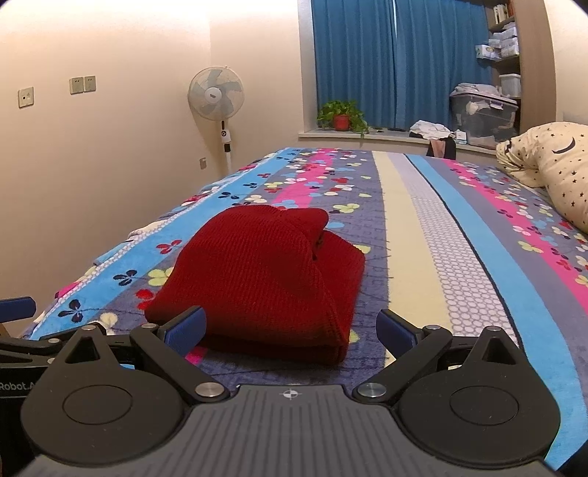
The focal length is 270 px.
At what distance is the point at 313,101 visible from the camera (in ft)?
7.809

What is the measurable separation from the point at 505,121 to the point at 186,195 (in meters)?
2.691

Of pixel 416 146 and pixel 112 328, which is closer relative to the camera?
pixel 112 328

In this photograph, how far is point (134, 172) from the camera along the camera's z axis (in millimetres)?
1452

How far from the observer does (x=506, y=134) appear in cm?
164.3

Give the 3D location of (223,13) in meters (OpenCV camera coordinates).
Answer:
(-0.603, -2.049, 1.734)

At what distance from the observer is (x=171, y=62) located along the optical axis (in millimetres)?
1522

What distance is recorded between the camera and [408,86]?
85.90 inches

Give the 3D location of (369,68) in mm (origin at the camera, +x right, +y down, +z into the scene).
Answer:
(756, -1737, 2219)

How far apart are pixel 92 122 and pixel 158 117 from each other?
1.861ft

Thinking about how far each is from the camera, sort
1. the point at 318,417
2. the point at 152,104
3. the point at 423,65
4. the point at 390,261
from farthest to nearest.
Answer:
1. the point at 423,65
2. the point at 152,104
3. the point at 390,261
4. the point at 318,417

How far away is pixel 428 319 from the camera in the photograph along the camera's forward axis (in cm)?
34.1

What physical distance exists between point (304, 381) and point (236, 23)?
258.5 cm

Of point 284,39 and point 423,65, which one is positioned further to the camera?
point 423,65

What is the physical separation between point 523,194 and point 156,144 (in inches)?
83.88

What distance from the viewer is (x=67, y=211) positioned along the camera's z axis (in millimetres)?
1019

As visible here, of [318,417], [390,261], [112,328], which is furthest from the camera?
[390,261]

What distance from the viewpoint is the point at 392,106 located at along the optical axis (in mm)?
2328

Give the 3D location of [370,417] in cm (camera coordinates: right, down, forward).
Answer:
(1.6, 3.6, 4.7)

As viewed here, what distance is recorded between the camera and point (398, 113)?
233.2 centimetres

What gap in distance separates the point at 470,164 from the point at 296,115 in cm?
138.3

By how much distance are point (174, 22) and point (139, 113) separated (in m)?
0.851

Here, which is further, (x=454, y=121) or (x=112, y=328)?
(x=454, y=121)
